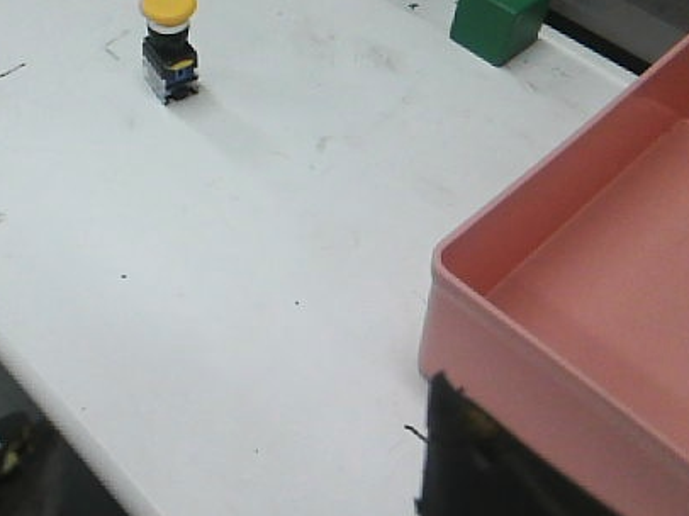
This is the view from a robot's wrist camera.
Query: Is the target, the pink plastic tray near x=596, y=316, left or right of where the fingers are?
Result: right
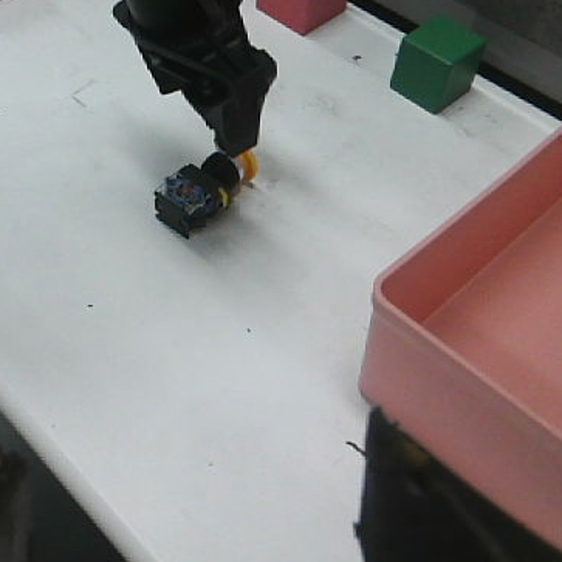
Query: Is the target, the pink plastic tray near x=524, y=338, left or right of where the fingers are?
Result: right
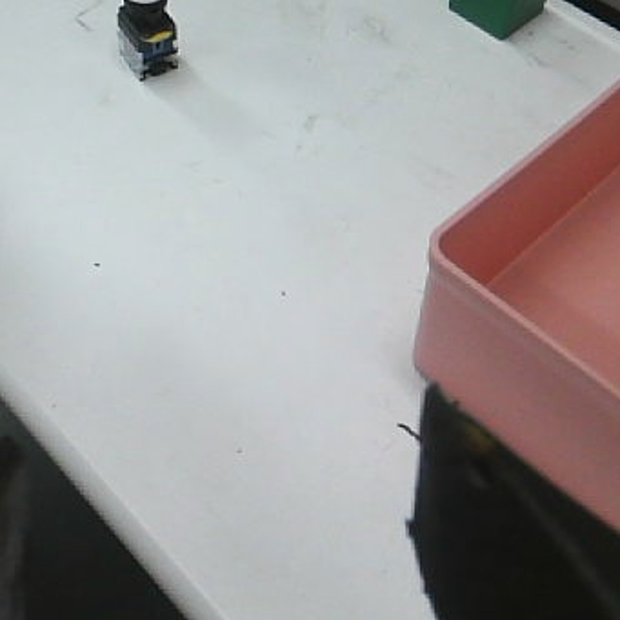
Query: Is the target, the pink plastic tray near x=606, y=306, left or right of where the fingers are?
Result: right
